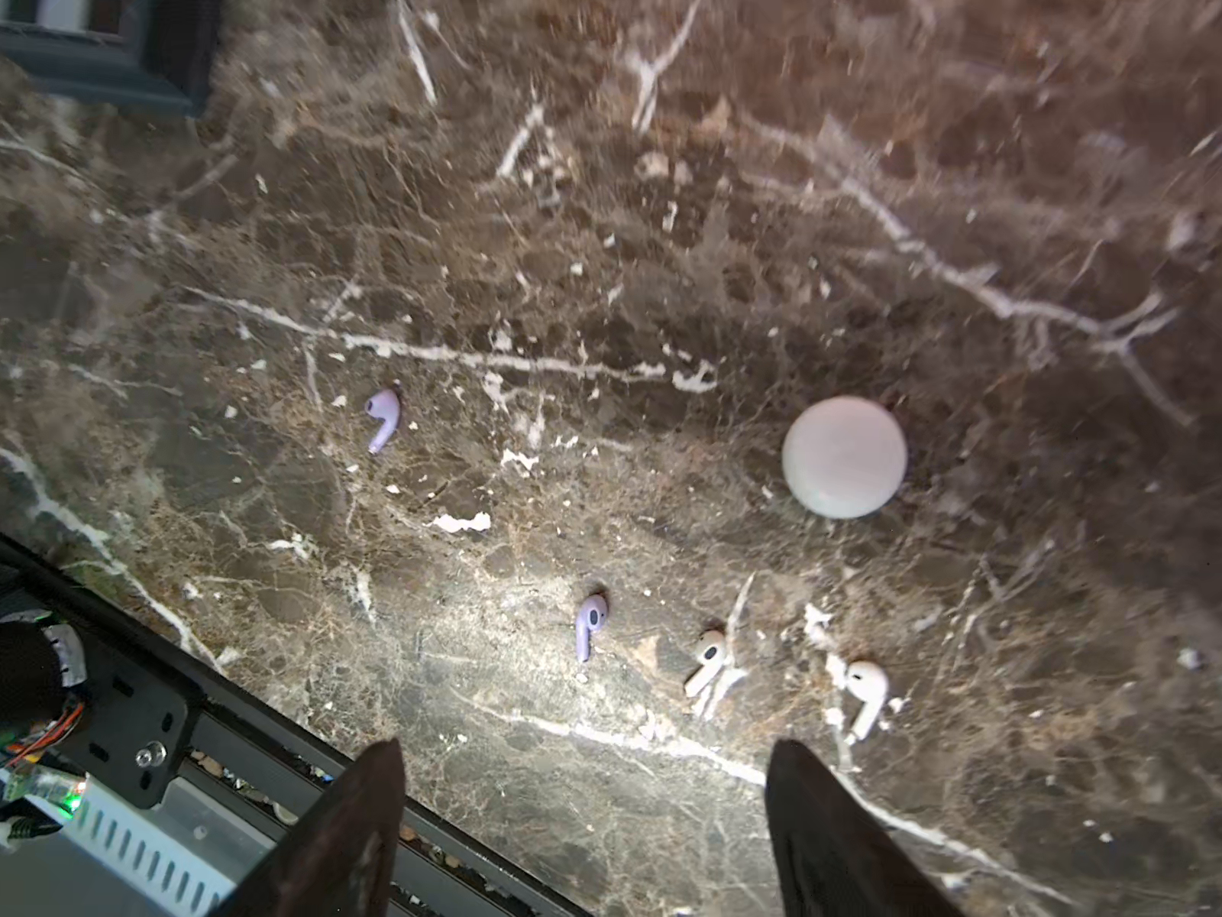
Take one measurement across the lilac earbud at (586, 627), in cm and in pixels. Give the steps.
True span ≈ 3.1 cm
Endpoints: (576, 653), (600, 595)
Apparent span = √((600 − 576)² + (653 − 595)²) = 63 px
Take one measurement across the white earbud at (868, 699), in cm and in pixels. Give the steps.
True span ≈ 3.0 cm
Endpoints: (864, 660), (872, 728)
Apparent span = √((872 − 864)² + (728 − 660)²) = 68 px
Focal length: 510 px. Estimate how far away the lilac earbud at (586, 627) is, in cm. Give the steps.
Distance = focal length × true span / apparent span = 510 × 3.1 / 63 = 25.1 cm
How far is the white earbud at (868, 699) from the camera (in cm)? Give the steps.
Distance = focal length × true span / apparent span = 510 × 3.0 / 68 = 22.5 cm
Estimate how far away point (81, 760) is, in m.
0.303
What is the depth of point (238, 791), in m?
0.297
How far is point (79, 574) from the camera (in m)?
0.313
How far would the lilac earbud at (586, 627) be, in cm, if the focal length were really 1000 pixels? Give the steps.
Distance = focal length × true span / apparent span = 1000 × 3.1 / 63 = 49.2 cm
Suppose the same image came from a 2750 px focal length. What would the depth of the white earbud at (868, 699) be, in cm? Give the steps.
Distance = focal length × true span / apparent span = 2750 × 3.0 / 68 = 121.3 cm
